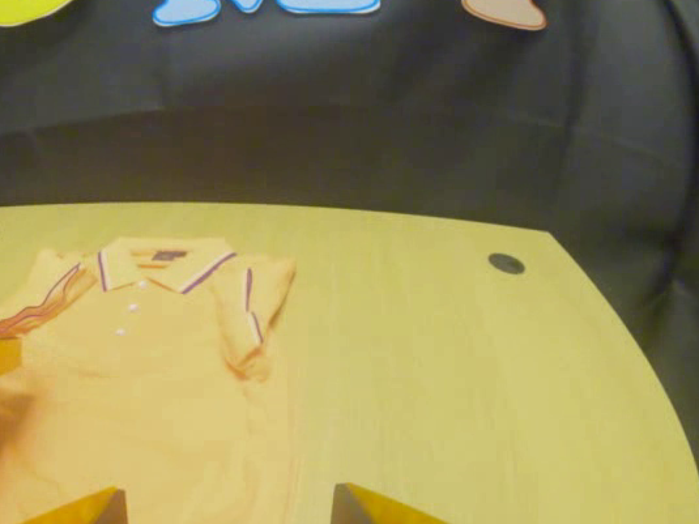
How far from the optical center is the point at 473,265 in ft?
1.753

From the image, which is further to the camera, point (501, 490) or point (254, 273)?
point (254, 273)

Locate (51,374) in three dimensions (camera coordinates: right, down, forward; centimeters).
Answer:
(-25.3, 10.7, 28.2)

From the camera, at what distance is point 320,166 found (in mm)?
649

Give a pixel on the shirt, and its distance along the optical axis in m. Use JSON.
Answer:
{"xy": [133, 396], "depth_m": 0.280}

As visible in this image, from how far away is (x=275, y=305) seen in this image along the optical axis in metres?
0.396

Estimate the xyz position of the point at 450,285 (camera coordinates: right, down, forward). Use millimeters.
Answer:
(120, 28, 486)

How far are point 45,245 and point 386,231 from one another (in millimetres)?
498

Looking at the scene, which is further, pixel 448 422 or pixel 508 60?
pixel 508 60

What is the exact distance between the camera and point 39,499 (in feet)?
0.584

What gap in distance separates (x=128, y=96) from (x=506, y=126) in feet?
2.003

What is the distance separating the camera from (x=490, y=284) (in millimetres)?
498

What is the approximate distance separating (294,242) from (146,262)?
191mm

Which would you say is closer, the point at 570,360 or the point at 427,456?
the point at 427,456

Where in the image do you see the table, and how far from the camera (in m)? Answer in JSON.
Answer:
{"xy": [499, 396], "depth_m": 0.334}

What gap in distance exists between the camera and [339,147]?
63.7 cm

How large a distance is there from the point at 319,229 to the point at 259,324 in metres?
0.276

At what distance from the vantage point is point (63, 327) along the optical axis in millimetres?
340

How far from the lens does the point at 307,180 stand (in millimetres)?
657
